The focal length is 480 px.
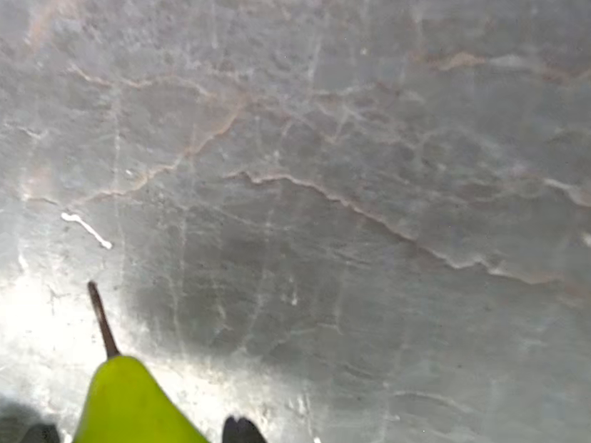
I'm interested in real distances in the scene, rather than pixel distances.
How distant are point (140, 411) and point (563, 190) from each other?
103 mm

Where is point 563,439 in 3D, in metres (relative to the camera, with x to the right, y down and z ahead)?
(0.058, 0.046, 0.143)

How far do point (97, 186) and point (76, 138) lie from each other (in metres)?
0.013

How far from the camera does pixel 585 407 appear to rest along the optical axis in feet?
0.465

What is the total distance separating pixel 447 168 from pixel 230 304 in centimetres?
5.9

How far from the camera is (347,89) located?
12.0cm

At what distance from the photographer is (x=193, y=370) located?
0.424 feet

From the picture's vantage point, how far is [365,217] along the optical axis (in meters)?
0.126

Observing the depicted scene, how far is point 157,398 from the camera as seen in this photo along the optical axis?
0.278ft

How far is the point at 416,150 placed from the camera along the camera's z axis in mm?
125

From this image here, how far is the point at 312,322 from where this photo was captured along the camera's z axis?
5.13 inches

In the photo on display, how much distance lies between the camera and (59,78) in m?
0.109

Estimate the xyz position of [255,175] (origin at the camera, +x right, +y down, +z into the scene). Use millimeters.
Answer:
(-11, -11, 121)

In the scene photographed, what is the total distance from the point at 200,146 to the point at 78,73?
0.036 metres

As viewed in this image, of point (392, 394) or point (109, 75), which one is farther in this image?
point (392, 394)

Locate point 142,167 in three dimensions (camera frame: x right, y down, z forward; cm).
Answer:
(-3.8, -1.2, 11.7)

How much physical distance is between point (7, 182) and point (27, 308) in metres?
0.033

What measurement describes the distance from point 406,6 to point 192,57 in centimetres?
4.9

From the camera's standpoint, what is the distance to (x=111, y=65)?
0.362 feet

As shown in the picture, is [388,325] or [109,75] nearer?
[109,75]
